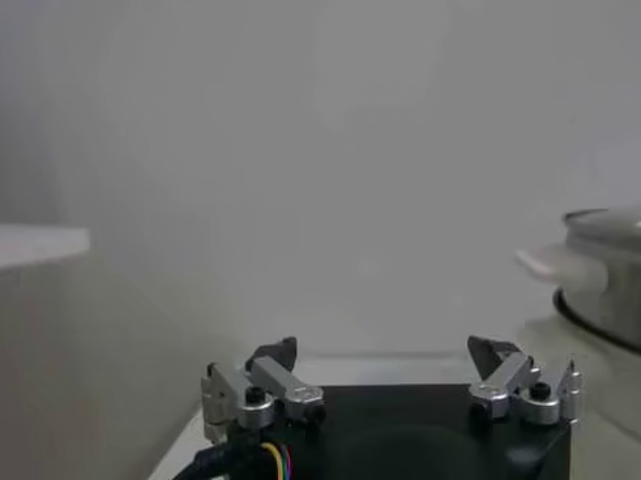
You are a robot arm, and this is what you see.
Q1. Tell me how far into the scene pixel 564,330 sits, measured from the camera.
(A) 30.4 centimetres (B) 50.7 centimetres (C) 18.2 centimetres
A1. A

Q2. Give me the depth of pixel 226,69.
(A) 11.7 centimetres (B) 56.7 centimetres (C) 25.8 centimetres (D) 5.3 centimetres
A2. B

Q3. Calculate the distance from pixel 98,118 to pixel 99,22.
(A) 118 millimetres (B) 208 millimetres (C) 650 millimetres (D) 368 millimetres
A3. A

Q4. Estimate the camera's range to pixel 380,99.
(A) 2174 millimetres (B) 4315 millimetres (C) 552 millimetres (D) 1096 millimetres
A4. C

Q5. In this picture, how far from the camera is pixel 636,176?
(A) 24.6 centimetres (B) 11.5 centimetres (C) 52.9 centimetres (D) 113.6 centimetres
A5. C

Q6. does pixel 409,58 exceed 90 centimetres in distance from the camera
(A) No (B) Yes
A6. A

